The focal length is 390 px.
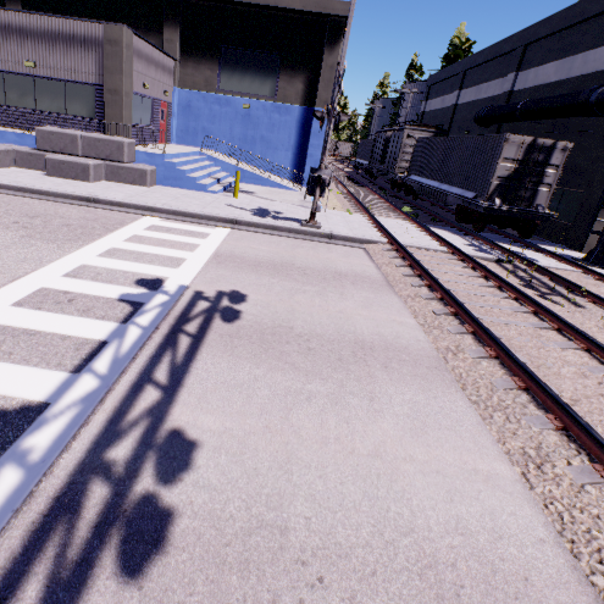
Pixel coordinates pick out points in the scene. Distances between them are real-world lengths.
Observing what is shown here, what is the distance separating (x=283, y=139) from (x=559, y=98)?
14915 millimetres

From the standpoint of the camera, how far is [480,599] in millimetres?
3194

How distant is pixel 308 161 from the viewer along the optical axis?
84.8 ft

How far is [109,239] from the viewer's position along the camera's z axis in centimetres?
958

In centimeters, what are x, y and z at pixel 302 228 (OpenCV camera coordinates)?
(-5, -252, 1322)

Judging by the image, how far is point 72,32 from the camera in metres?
16.1

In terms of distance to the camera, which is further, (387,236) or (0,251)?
(387,236)

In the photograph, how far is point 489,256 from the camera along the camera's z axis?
1373cm

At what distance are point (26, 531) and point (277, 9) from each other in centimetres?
2744

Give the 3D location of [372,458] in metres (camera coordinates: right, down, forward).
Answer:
(0.73, 1.65, 4.33)

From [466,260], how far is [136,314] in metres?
10.2

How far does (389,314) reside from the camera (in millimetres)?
8189

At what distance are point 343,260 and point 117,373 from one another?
7798 millimetres

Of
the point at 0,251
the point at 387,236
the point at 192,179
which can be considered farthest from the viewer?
the point at 192,179

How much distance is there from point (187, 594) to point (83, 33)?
21450mm

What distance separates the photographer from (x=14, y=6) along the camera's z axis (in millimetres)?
21846

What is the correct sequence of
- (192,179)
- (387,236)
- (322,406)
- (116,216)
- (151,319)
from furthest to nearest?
(192,179) > (387,236) > (116,216) > (151,319) > (322,406)

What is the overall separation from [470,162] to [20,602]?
20.3m

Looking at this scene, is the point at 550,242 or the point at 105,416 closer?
the point at 105,416

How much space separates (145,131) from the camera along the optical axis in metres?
20.7

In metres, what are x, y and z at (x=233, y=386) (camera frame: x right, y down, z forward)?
(-0.89, 1.07, 4.99)

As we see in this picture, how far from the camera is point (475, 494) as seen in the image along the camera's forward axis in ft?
13.6

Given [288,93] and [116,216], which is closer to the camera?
[116,216]
